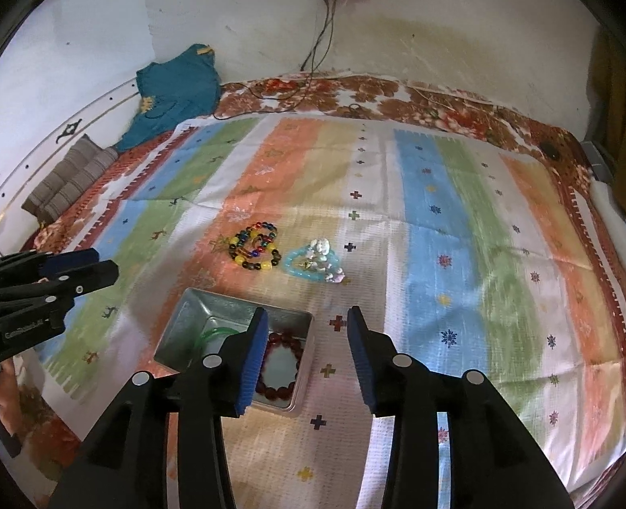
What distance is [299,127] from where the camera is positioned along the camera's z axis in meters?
0.592

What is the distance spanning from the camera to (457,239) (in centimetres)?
34.0

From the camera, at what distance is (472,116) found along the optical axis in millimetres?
614

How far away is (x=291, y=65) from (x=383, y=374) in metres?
1.092

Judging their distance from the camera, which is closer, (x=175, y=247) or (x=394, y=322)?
(x=394, y=322)

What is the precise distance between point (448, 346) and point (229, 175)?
480mm

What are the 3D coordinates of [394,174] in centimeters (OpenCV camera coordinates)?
(15.9, -15.6, 44.7)

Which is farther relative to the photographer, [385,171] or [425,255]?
[385,171]

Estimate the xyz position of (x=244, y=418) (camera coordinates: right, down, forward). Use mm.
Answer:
(-69, 165, 203)

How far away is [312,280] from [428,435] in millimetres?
272

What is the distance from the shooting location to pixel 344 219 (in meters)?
0.373

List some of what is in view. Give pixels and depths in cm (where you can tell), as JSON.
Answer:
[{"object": "red bead bracelet", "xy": [284, 367]}, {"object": "multicoloured bead bracelet", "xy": [254, 250]}, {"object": "silver metal tin", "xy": [184, 315], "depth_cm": 23.1}, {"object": "green bangle", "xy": [210, 335]}]

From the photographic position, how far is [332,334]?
0.872 ft

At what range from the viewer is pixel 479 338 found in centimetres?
24.4

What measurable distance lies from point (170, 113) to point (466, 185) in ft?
3.134

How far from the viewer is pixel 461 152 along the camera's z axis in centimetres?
52.4

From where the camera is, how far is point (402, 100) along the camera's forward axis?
2.228ft

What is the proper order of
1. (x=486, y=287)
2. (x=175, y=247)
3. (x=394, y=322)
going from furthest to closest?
1. (x=175, y=247)
2. (x=486, y=287)
3. (x=394, y=322)
